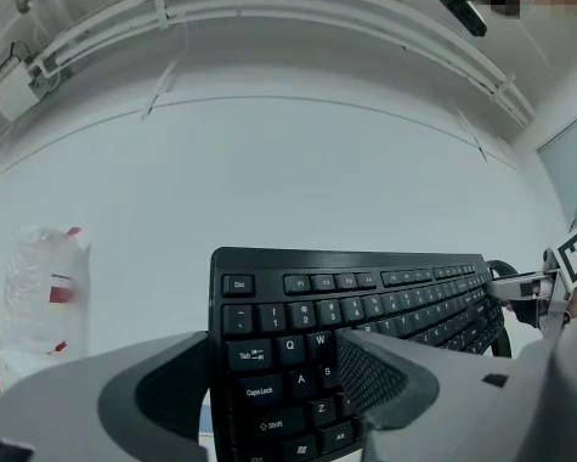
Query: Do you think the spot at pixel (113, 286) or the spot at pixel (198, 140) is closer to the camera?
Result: the spot at pixel (113, 286)
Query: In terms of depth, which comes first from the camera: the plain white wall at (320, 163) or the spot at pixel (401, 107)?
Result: the plain white wall at (320, 163)
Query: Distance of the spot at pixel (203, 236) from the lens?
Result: ~63.0 centimeters
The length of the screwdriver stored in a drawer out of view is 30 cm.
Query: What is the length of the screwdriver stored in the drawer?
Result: 30 cm
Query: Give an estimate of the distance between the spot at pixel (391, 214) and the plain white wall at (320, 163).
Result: ~39.1 centimeters
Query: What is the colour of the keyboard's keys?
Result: The keys are black.
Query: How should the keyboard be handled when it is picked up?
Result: Grip it gently by its edges, avoiding the keys.
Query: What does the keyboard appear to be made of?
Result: The keyboard appears to be made of plastic.
